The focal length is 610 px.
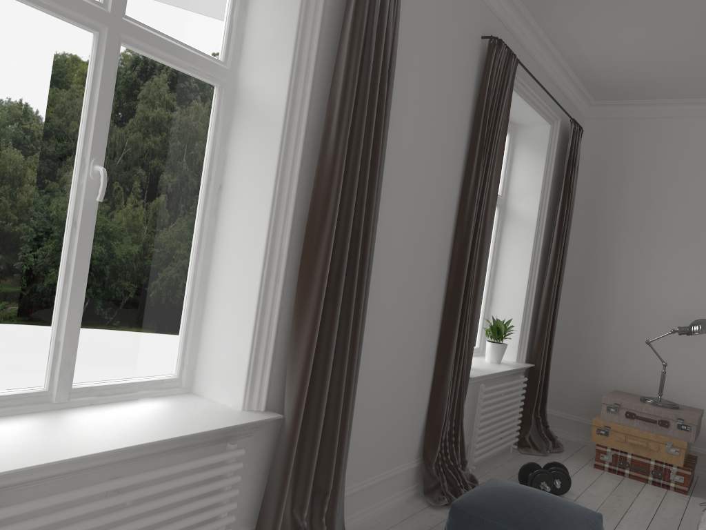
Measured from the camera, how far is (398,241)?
307 centimetres

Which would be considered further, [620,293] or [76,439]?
[620,293]

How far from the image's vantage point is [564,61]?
4618mm

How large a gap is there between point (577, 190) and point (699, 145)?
1.02 m

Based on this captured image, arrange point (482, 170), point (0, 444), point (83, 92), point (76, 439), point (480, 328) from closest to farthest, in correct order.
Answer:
point (0, 444) → point (76, 439) → point (83, 92) → point (482, 170) → point (480, 328)

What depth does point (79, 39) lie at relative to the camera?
1.95 m

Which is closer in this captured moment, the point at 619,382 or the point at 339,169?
the point at 339,169

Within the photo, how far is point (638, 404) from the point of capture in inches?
179

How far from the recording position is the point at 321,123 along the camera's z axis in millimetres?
2447

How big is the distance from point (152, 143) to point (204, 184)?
280 mm

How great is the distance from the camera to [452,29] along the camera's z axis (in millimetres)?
3263

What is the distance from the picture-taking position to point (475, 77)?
357cm

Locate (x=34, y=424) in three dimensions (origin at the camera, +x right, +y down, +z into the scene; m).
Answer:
(-0.95, 0.48, 1.83)

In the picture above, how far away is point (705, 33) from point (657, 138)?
1522 millimetres

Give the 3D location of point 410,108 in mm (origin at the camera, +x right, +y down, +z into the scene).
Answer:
(283, -767, 3004)

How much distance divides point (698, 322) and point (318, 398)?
11.1 feet

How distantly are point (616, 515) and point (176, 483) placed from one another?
2.94 metres

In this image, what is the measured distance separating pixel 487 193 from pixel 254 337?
1.99 m

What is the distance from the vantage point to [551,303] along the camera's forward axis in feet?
16.6

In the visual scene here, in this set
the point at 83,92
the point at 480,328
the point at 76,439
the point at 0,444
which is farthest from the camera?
the point at 480,328

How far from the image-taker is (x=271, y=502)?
2.30 m

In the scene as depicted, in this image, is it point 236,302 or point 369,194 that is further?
point 369,194

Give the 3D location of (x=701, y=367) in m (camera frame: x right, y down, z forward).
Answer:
(2.82, 0.83, 4.94)
